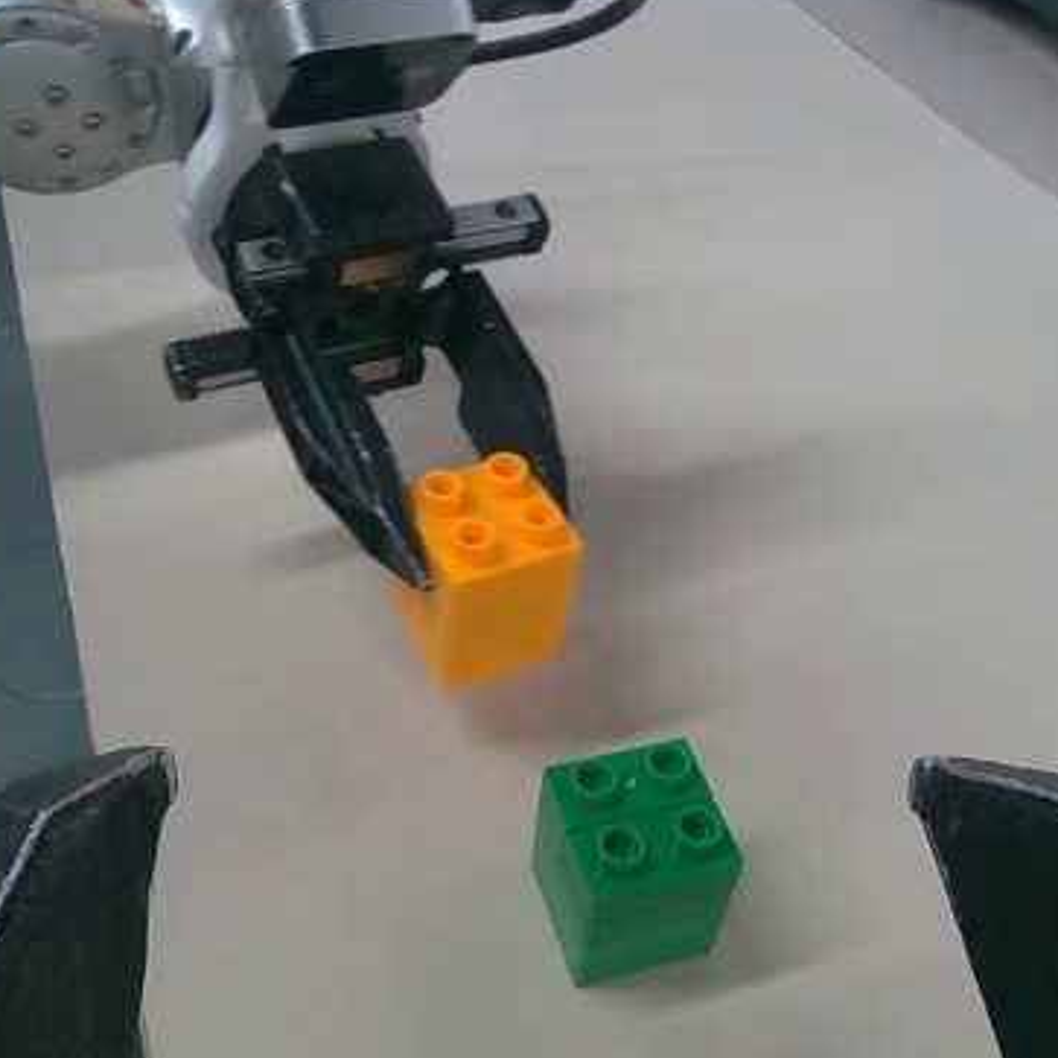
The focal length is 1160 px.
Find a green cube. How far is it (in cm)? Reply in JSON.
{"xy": [636, 858], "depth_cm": 21.1}
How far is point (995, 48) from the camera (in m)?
0.536
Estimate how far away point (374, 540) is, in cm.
25.0
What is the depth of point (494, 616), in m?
0.250
